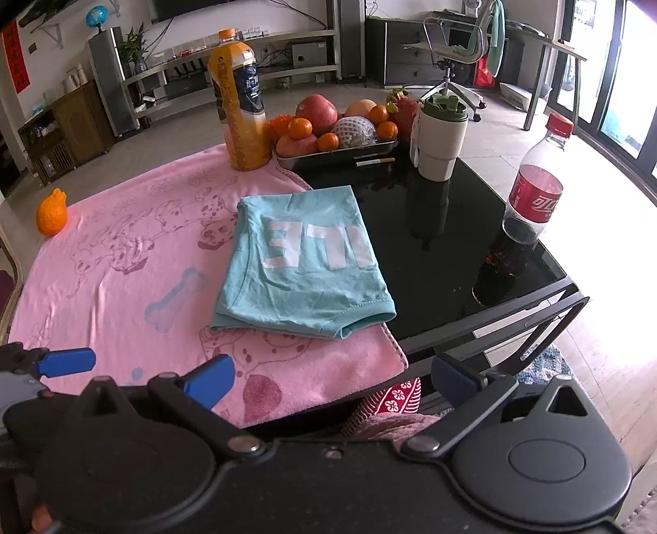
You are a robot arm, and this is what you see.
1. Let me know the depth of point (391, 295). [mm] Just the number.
377
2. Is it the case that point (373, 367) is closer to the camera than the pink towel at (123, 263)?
Yes
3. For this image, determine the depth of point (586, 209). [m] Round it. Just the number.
1.09
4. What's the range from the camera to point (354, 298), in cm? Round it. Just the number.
36
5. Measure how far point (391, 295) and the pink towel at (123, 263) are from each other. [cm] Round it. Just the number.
44
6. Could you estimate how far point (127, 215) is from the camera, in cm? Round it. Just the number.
52
